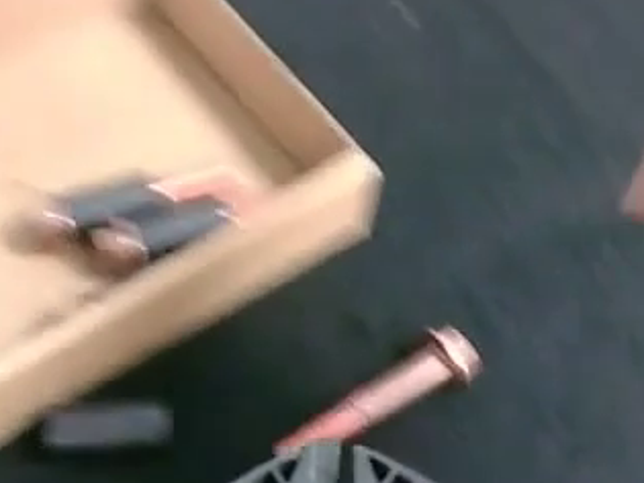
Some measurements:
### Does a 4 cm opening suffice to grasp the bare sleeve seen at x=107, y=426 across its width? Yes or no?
yes

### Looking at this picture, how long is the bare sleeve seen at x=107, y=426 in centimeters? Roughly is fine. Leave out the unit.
4

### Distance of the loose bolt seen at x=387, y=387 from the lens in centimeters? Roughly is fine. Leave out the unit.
33

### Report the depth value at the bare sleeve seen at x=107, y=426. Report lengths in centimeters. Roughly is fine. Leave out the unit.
31

